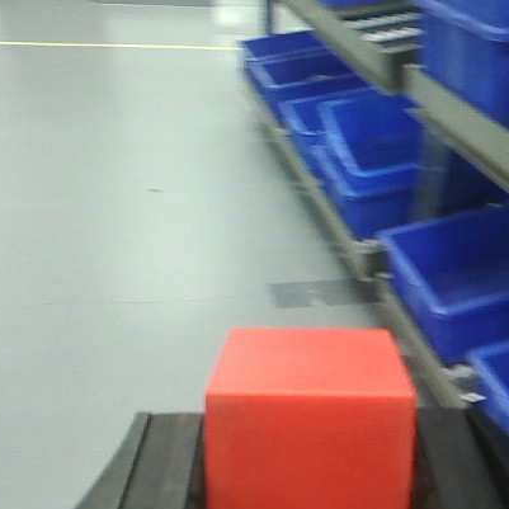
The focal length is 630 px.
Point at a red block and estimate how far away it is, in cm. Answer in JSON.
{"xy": [310, 415], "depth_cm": 10.6}
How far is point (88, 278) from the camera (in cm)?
189.1
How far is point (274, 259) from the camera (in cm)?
205.6
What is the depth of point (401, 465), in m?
0.110
